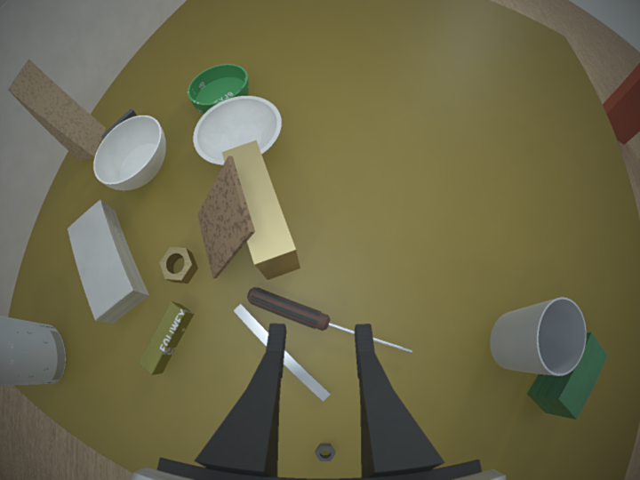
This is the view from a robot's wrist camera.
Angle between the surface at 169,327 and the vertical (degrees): 89
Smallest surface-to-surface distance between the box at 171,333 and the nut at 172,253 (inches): 0.8
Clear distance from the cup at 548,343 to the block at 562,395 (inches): 0.9
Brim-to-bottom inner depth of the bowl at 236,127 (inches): 0.9
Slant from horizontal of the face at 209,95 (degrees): 0
